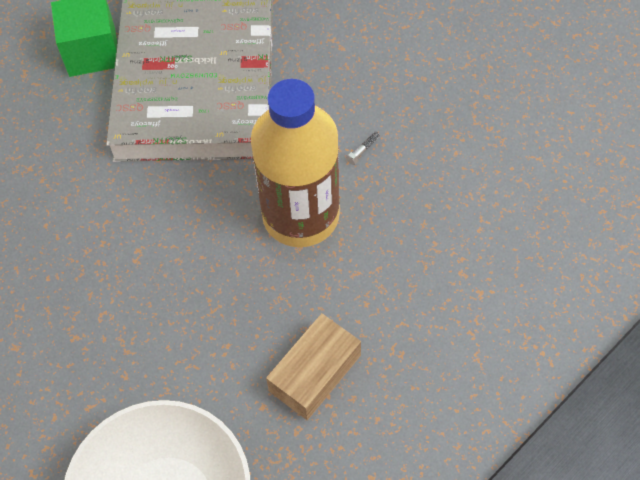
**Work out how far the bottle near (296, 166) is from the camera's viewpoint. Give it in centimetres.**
68.3

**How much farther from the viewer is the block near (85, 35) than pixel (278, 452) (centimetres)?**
12.0

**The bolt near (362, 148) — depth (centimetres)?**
80.9

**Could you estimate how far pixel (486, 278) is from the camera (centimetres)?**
76.1

